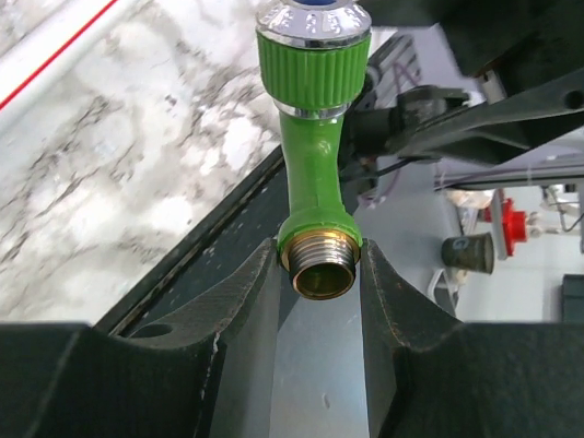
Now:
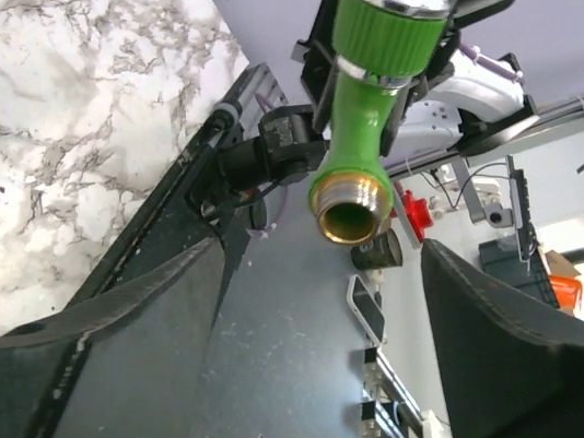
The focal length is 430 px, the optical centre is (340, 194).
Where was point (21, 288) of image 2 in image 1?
[170, 196]
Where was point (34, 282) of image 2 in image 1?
[180, 193]
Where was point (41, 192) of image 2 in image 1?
[201, 113]
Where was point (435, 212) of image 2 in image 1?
[533, 229]
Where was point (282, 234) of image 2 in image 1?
[387, 209]
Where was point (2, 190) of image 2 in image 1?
[173, 103]
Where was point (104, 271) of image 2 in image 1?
[232, 200]
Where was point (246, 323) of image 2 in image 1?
hidden
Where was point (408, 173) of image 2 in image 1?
[526, 182]
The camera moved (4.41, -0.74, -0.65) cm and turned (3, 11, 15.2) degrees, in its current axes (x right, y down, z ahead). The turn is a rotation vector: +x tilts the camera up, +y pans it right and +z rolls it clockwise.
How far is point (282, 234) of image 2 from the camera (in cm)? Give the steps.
Match in image 1: (387, 209)
Lens distortion: small
With the camera's turn undone = (387, 209) rotated by (-3, -11, -15.2) degrees = (310, 229)
Parallax in x = 310 - 282 = 28 px
Pixels from centre = 310 - 340 = -30 px
Depth = (focal length * move right - pixels from centre * move ahead) / parallax = (430 * 4.41 - (-30) * (-0.65)) / 28 = (1896.3 - 19.5) / 28 = 1876.8 / 28 = 67.0 cm
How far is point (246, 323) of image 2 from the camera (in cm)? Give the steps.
Match in image 1: hidden, so can't triangulate
Depth: about 51.7 cm
